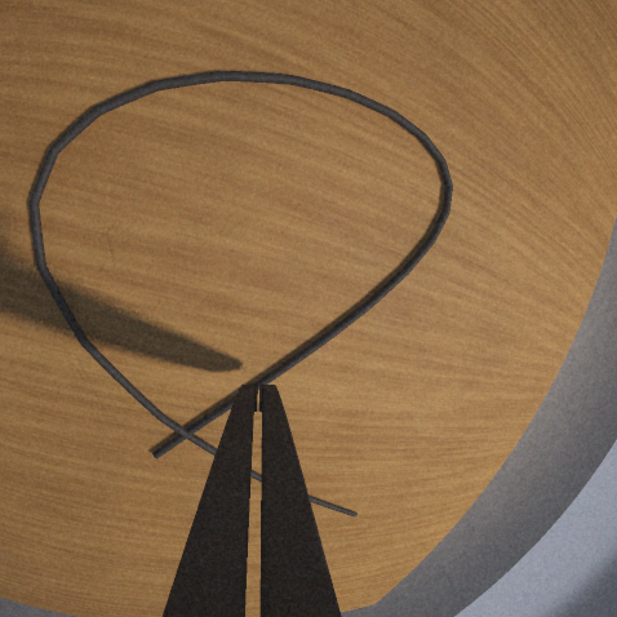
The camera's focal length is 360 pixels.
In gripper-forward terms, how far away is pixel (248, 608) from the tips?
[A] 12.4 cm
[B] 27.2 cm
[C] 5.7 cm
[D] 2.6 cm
C
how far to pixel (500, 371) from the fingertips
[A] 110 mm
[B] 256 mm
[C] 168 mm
C
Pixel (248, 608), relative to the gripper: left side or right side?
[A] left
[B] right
A
